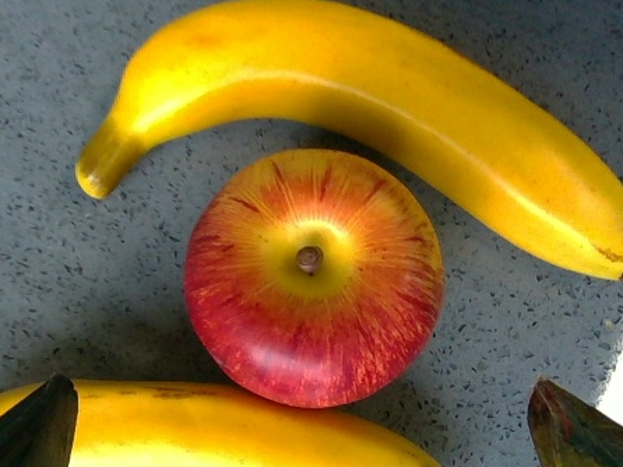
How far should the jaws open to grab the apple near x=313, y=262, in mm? My estimate is 69 mm.
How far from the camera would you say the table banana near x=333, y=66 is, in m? Estimated at 0.187 m.
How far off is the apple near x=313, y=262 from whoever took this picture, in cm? Depth: 14.1 cm.
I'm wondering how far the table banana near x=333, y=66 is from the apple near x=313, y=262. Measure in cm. About 8.2 cm.
